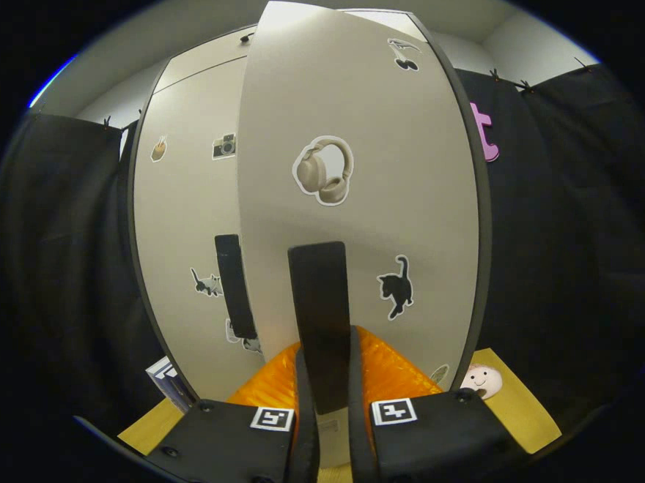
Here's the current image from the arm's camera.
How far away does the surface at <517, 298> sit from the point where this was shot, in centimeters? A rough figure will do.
I'd say 66 cm.
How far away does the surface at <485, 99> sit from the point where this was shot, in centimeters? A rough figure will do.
I'd say 61 cm.
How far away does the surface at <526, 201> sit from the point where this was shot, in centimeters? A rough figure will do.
I'd say 62 cm.
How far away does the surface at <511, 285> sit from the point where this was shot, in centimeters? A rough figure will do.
I'd say 66 cm.
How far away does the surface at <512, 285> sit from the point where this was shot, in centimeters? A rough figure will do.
I'd say 66 cm.
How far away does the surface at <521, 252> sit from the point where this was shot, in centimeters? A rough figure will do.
I'd say 65 cm.
